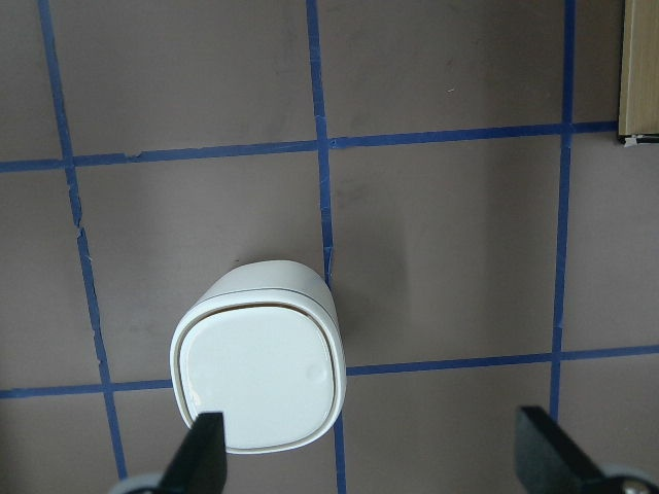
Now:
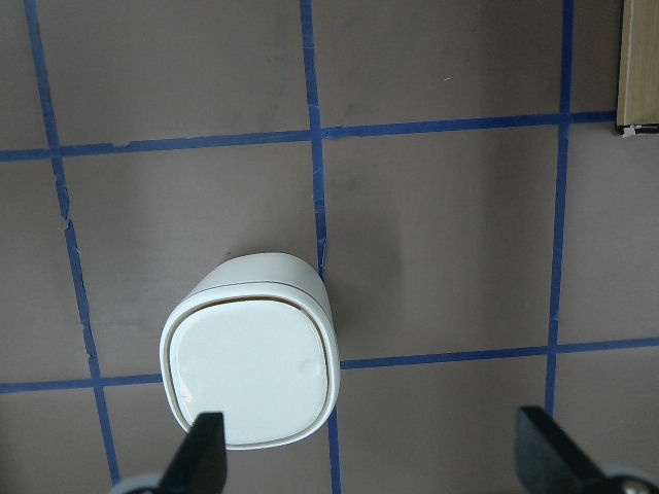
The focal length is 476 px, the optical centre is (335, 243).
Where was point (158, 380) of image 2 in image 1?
[168, 385]
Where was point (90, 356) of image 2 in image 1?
[100, 362]
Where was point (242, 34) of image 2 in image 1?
[251, 47]
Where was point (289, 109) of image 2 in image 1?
[297, 120]
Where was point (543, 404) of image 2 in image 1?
[547, 410]
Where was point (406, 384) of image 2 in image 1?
[411, 390]
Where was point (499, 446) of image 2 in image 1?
[504, 452]
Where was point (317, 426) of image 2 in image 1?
[323, 431]
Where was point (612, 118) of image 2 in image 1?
[613, 128]
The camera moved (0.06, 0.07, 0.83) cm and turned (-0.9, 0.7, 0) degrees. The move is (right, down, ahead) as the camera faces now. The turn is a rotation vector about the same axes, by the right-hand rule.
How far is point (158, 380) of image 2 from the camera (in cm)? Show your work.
Match in image 1: (168, 385)
Lens distortion: small
Corrected for the turn = (168, 385) rotated by (0.9, -0.7, 0) degrees = (162, 377)
Shift in x = 162 − 158 = 4 px, too small to triangulate
Depth by eye ≈ 49.4 cm
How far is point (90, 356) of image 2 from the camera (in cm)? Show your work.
Match in image 1: (100, 362)
Lens distortion: small
Corrected for the turn = (100, 362) rotated by (0.9, -0.7, 0) degrees = (94, 355)
Shift in x = 94 − 90 = 4 px, too small to triangulate
Depth by eye ≈ 48.5 cm
